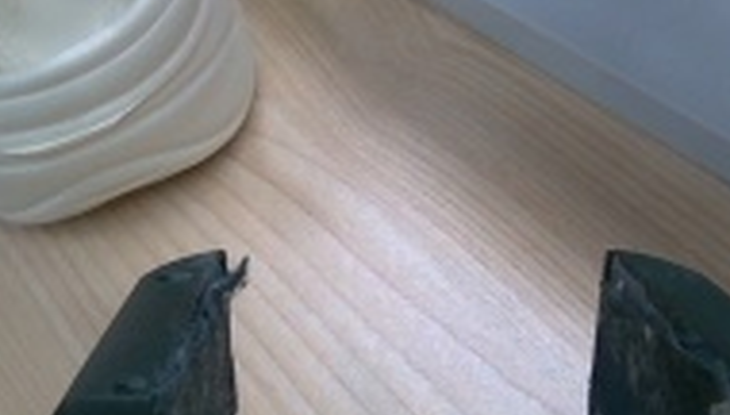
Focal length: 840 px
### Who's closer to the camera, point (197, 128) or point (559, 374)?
It looks like point (559, 374) is nearer.

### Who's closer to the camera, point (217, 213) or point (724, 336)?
point (724, 336)

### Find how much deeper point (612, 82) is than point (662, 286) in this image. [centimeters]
Looks like 11.5 cm.

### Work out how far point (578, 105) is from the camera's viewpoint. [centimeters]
It's 21.4 cm away.

